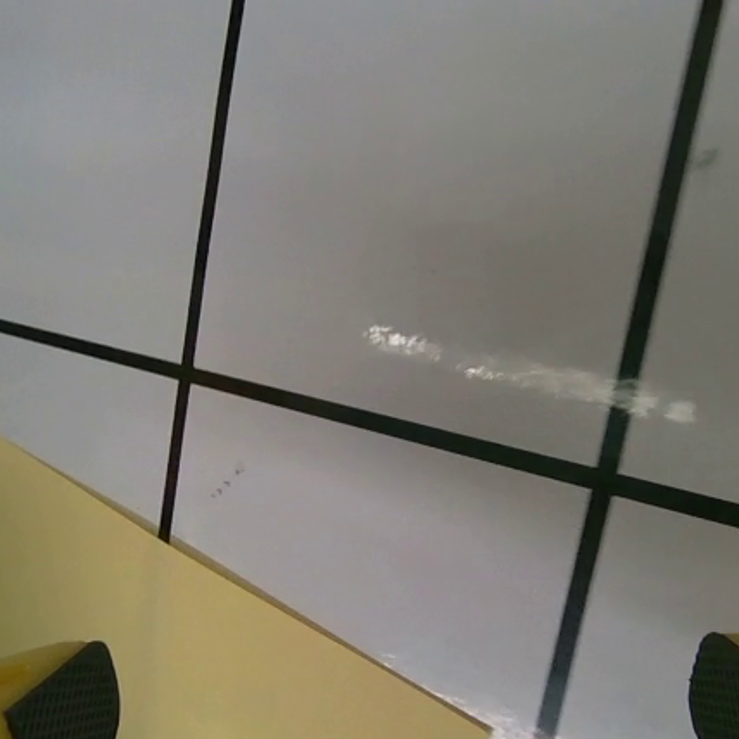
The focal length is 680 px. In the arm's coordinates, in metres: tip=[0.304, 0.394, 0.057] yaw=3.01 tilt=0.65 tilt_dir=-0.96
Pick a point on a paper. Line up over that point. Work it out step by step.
Paper: pixel (259, 724)
Where the gripper would land: (504, 598)
Error right in the picture ≈ -0.061 m
Error up in the picture ≈ -0.036 m
Picture right, in the arm's axes = (cos(yaw), sin(yaw)) = (cos(3.01), sin(3.01)) = (-0.991, 0.131)
Picture up, in the arm's axes = (-sin(yaw), cos(yaw)) = (-0.131, -0.991)
Move = error right × picture right + error up × picture up = -0.061 × (-0.991, 0.131) + (-0.036) × (-0.131, -0.991) = (0.065, 0.028) m
New position = tip + move = (0.304, 0.394) + (0.065, 0.028) = (0.369, 0.422) m
Distance to move = √(0.065² + 0.028²) = 0.071 m
Lined up already (within 0.02 m)? 0.071 ≥ 0.02, so no
